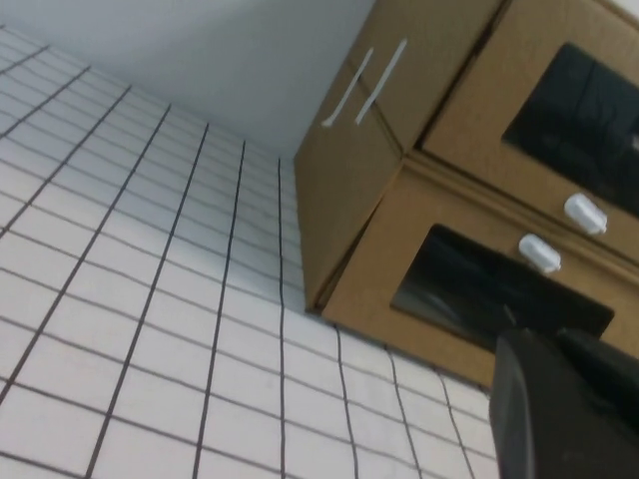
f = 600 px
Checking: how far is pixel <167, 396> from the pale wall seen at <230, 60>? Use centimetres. Approximately 46.4 cm.
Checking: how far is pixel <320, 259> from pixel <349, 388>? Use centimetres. Approximately 10.9 cm.
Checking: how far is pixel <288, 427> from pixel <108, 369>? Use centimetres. Approximately 10.3 cm.
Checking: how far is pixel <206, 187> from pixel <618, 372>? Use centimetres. Approximately 50.1 cm.
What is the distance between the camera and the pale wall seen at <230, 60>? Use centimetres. Approximately 67.9 cm.
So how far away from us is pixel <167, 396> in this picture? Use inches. Approximately 12.4 in.
